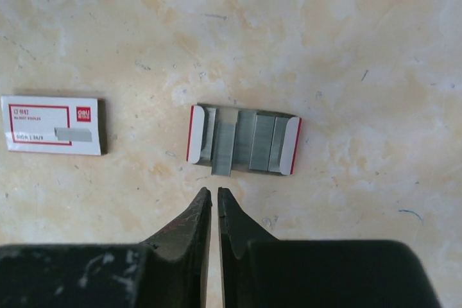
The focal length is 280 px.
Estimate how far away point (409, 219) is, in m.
0.196
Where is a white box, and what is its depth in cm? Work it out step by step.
Position in the image: (49, 123)
Edges: (50, 152), (52, 97)
Size in the image = √((52 − 50)² + (152 − 97)²) = 55 px
Real size ≈ 3.8 cm
Depth = focal length × real size ÷ size in the image = 280 × 3.8 ÷ 55 = 19.3 cm
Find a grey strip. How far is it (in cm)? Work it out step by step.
Position in the image: (67, 134)
Edges: (55, 134), (91, 135)
Size in the image = √((91 − 55)² + (135 − 134)²) = 36 px
Real size ≈ 2.5 cm
Depth = focal length × real size ÷ size in the image = 280 × 2.5 ÷ 36 = 19.4 cm
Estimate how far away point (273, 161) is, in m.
0.184
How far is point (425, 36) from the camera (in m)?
0.171
